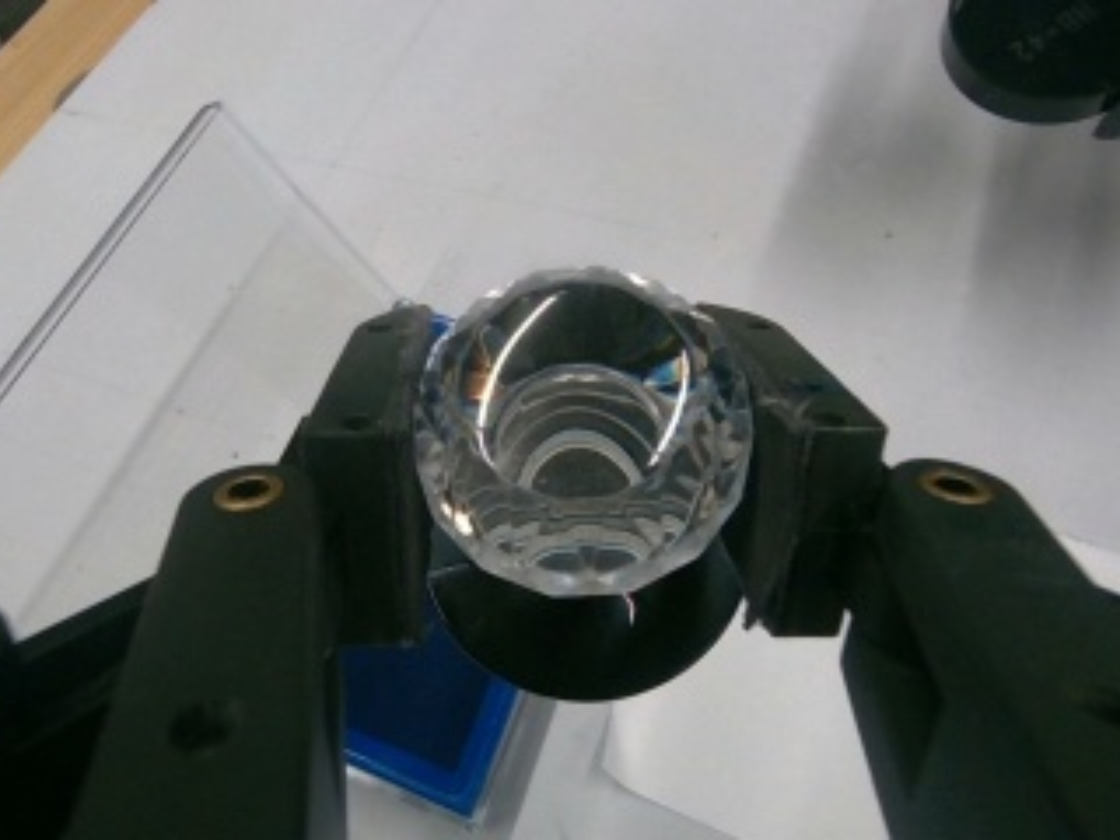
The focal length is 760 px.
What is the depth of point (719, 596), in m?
0.10
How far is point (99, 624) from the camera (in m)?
0.07
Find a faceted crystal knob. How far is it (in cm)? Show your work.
Pixel: (579, 414)
Endpoints: (584, 271), (584, 593)
Size in the image = 593 − 271 = 322 px
True size ≈ 4.1 cm
Distance from the camera = focal length × true size ÷ size in the image = 760 × 4.1 ÷ 322 = 9.7 cm
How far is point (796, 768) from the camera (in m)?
0.19
